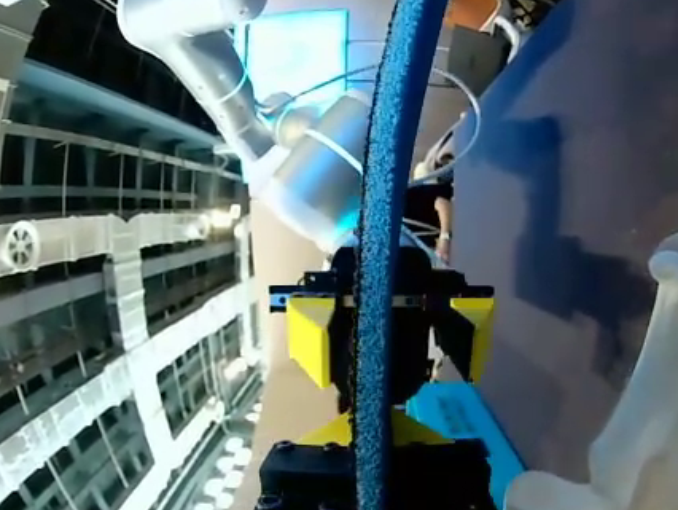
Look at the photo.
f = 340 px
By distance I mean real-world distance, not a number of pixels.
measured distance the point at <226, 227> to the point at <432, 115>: 623 centimeters
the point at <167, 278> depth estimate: 569 centimeters
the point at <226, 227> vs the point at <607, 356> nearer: the point at <607, 356>
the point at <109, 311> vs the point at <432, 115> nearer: the point at <432, 115>
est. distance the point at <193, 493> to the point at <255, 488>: 429 centimeters
